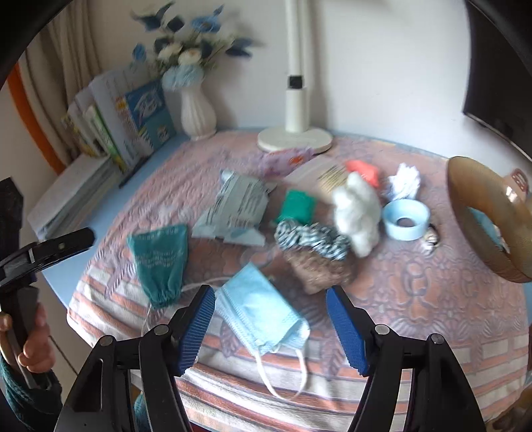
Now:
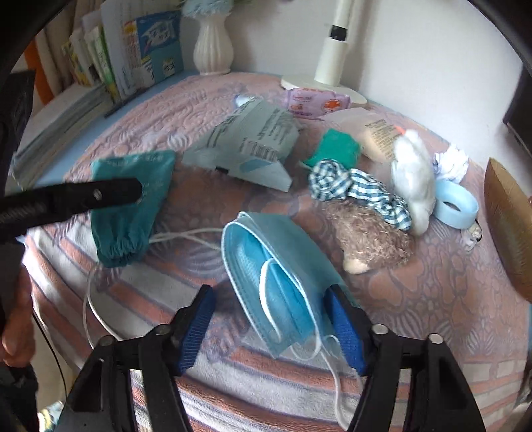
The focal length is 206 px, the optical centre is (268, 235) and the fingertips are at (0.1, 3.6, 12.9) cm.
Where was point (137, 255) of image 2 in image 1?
[175, 299]
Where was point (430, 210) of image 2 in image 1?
[370, 236]
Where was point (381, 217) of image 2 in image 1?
[320, 255]
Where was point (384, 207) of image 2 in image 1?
[323, 247]
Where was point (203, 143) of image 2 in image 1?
[204, 221]
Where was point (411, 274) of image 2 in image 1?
[362, 287]
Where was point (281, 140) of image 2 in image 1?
[254, 211]
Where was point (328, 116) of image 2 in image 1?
[292, 174]
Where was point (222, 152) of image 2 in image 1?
[217, 227]
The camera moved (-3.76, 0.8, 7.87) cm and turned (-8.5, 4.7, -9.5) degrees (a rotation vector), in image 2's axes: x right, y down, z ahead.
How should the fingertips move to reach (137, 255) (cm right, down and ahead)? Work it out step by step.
In image 1: (175, 299)
Lens distortion: significant, but it mostly cancels in the depth
Corrected for the turn = (175, 299) rotated by (8.5, -4.7, 9.5) degrees = (150, 251)
Shift in x = 150 - 137 = 13 px
Pixels from centre = 150 - 268 = -118 px
Depth = (focal length * move right - pixels from centre * move ahead) / shift = (206 * (-3.76) - (-118) * 7.87) / 13 = (-774.56 - (-928.66)) / 13 = 154.1 / 13 = 11.9 cm
Right of the camera ~ -8.9 cm
Down from the camera ~ 1.3 cm
From the fingertips = (right, down, depth) - fingertips = (-8.9, 1.3, 11.9) - (0.1, 3.6, 12.9) = (-9.0, -2.3, -1.0) cm
Would closing now pinch that exact spot? no
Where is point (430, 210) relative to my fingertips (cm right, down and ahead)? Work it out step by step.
In image 1: (370, 236)
Lens distortion: too large to triangulate
Depth ~ 12.4 cm
Right of the camera ~ 12.7 cm
Down from the camera ~ -2.0 cm
From the fingertips = (right, down, depth) - fingertips = (12.7, -2.0, 12.4) - (0.1, 3.6, 12.9) = (12.6, -5.6, -0.5) cm
Would closing now pinch that exact spot? no
